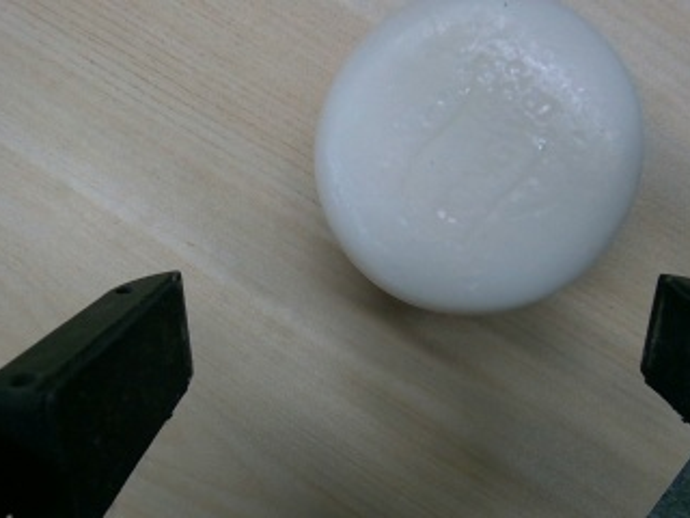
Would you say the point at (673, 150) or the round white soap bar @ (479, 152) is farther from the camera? The point at (673, 150).
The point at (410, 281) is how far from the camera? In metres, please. About 0.090 m.
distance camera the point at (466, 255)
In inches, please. About 3.4 in.
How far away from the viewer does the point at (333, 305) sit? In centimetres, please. About 13.3 cm.
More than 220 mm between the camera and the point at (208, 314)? No.
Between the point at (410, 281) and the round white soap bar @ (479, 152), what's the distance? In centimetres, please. About 2.8 cm.
